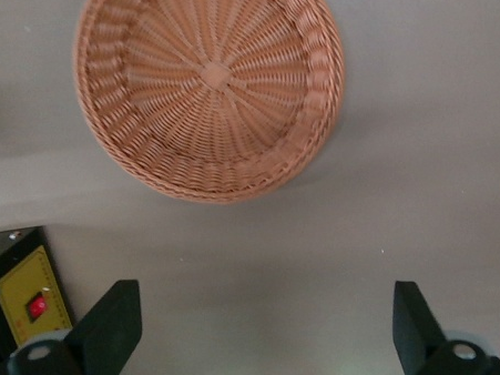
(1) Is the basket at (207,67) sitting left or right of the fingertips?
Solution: left
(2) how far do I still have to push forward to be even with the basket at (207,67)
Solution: 36.8 centimeters
